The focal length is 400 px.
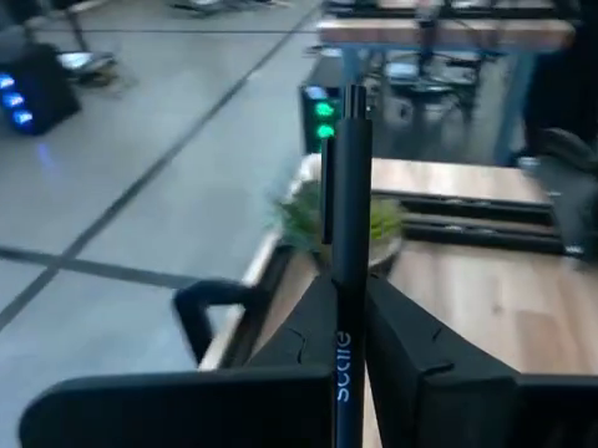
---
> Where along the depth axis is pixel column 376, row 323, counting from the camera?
~8.2 cm
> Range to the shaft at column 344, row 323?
~7.5 cm
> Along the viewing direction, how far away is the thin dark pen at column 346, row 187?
~9.6 cm
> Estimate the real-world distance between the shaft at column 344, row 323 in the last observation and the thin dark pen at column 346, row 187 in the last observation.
~3.4 cm
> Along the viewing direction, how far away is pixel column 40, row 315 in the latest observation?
~156.3 cm
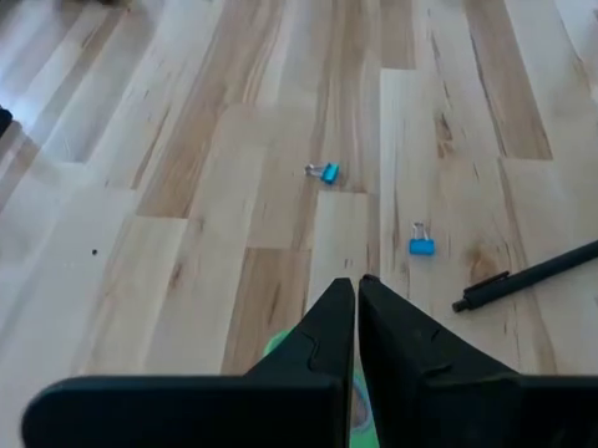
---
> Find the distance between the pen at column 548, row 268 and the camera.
~24.2 cm
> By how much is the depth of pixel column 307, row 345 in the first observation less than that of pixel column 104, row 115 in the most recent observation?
28.2 cm
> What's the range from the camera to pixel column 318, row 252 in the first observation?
~40.4 cm
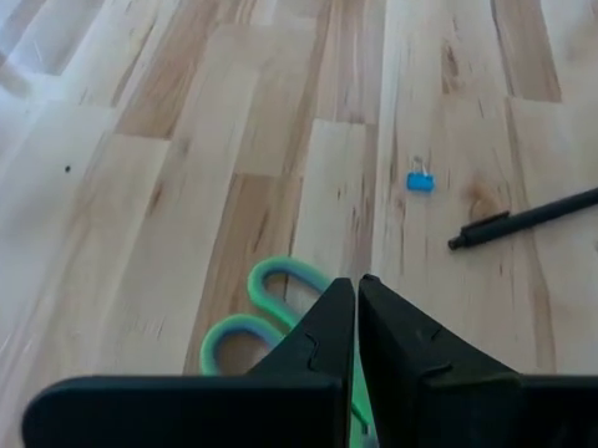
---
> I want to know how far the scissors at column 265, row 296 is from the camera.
~20.6 cm
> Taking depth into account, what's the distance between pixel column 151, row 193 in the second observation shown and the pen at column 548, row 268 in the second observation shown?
~27.4 cm
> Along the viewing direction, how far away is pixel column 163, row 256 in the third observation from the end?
~176.7 cm
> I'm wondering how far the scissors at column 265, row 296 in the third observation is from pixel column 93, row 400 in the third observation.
~17.2 cm
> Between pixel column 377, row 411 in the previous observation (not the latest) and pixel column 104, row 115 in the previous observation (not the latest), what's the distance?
~34.7 cm
